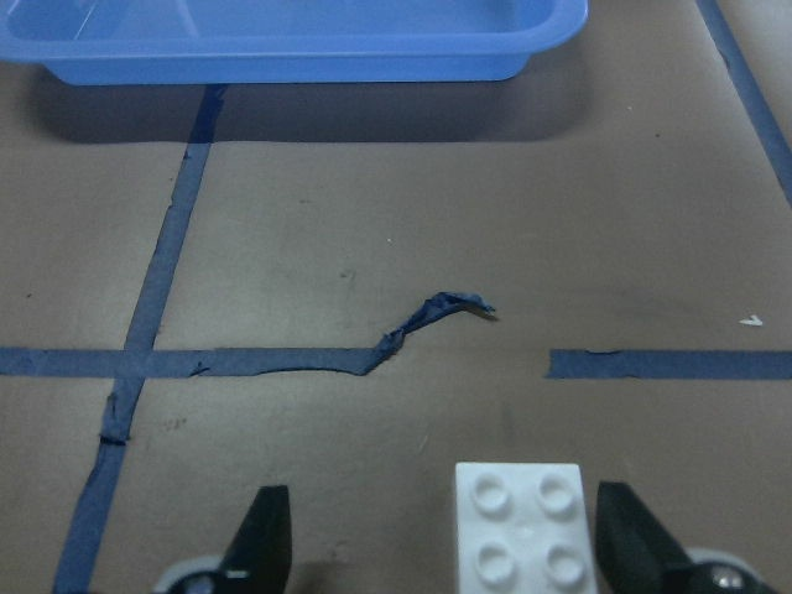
Relative to the gripper's fingertips, the blue tray at (92, 42) is positioned 136 millimetres left, 152 millimetres up and 88 millimetres forward.
